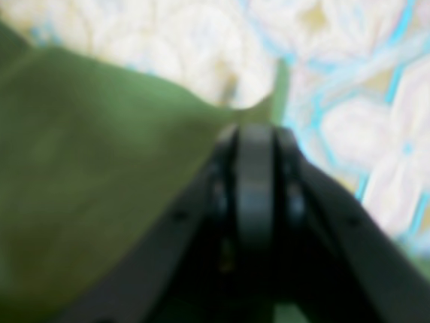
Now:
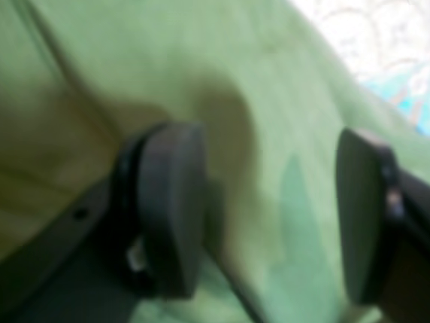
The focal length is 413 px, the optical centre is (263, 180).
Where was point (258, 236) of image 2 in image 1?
out of view
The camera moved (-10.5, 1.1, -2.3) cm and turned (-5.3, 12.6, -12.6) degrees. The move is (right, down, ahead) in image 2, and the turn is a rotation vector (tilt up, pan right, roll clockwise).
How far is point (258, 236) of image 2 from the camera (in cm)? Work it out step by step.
In image 1: out of view, so can't triangulate
Depth ~ 15.9 cm
